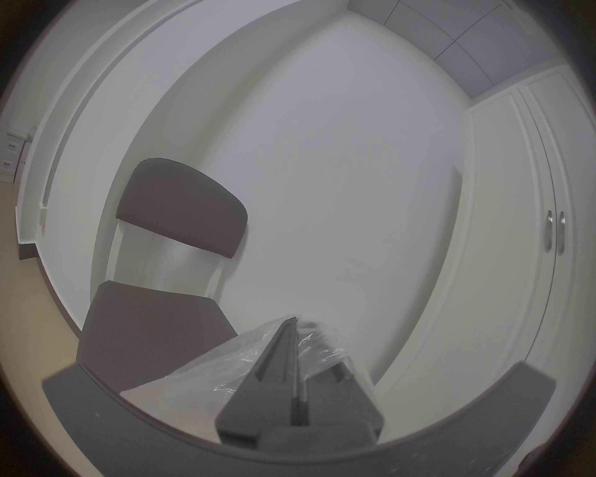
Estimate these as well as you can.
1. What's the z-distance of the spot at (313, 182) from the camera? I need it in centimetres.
About 60.6 cm from the camera.
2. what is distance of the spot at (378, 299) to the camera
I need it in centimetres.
Somewhere near 66.9 cm.
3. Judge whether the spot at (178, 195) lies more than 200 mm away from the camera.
yes
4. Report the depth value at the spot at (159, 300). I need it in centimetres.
About 33.7 cm.
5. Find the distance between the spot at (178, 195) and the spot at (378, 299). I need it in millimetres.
I'd say 858 mm.
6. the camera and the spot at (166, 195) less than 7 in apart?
no
